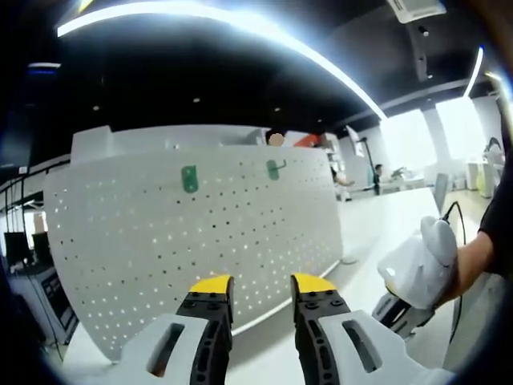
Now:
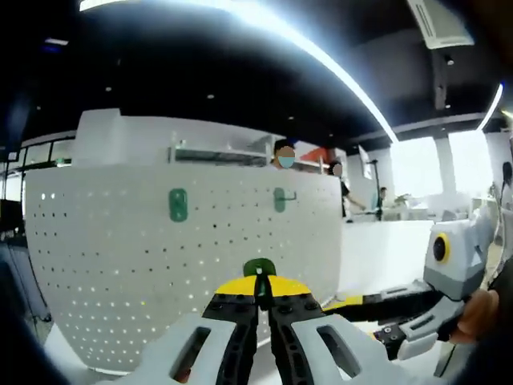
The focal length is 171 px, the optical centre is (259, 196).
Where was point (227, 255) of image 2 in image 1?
[235, 219]
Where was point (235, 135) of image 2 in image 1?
[225, 133]
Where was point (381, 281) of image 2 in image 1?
[384, 245]
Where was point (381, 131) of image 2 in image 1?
[369, 110]
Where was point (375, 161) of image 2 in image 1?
[365, 139]
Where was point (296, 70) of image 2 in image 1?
[276, 62]
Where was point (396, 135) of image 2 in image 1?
[383, 112]
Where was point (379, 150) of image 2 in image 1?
[369, 129]
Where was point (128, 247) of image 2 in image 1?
[150, 219]
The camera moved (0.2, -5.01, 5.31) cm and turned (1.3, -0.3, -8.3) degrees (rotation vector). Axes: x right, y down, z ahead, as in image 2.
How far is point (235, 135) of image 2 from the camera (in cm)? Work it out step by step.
Match in image 1: (225, 133)
Lens distortion: small
Corrected for the turn = (225, 133) rotated by (-1.3, 0.3, 8.3) degrees = (235, 133)
Shift in y = 133 − 135 = -2 px, too small to triangulate
Depth ≈ 300.6 cm
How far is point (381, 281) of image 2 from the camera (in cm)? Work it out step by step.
Match in image 1: (384, 245)
Lens distortion: too large to triangulate
Depth ≈ 43.2 cm
